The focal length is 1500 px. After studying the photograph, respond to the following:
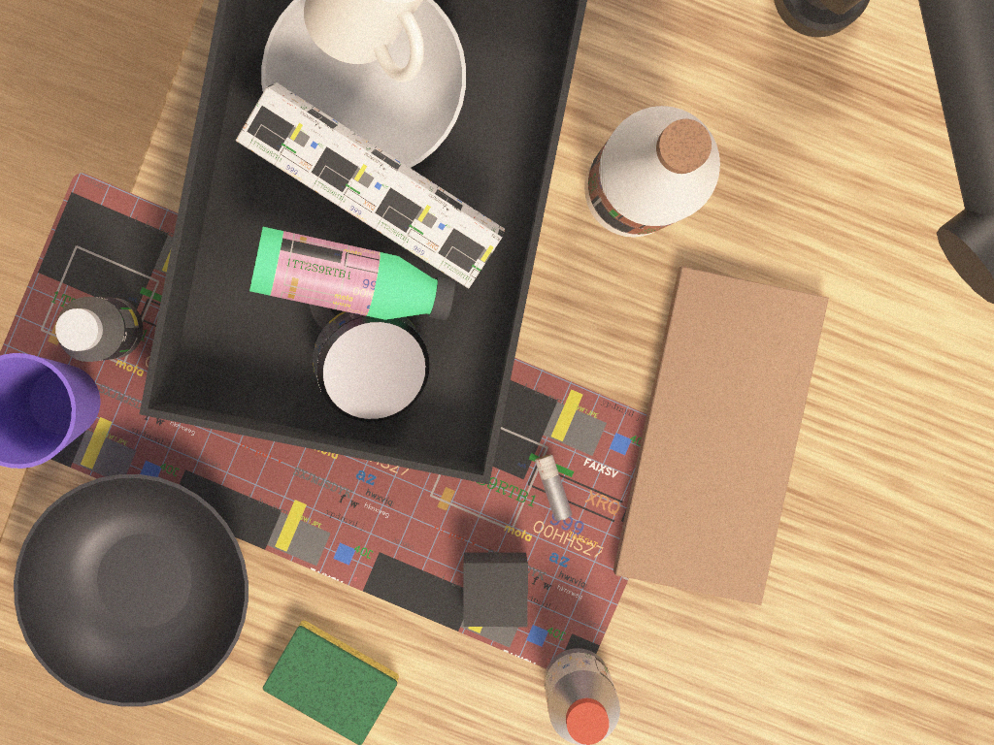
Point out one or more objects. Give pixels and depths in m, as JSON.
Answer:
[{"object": "bowl", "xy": [131, 590], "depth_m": 1.166}, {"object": "bottle", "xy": [580, 696], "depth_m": 1.071}]

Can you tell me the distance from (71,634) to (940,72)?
75.9 centimetres

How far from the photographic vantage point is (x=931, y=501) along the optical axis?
46.17 inches

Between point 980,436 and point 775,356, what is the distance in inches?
7.05

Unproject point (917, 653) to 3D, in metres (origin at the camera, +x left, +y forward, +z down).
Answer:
(-0.331, 1.178, 0.221)

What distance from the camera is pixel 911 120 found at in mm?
1160

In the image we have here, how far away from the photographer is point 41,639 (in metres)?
1.133

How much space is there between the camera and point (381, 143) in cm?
114.7

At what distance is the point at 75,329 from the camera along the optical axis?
3.476 ft

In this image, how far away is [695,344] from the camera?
3.751 ft

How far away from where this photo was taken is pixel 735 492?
45.21 inches

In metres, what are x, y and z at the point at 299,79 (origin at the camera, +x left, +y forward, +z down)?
(0.151, 1.142, -0.224)

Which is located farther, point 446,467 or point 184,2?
point 184,2

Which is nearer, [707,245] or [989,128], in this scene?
[989,128]

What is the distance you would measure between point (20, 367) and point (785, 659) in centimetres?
62.6

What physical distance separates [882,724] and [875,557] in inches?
5.22

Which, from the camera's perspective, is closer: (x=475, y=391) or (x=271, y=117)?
(x=271, y=117)

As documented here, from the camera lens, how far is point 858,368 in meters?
1.168
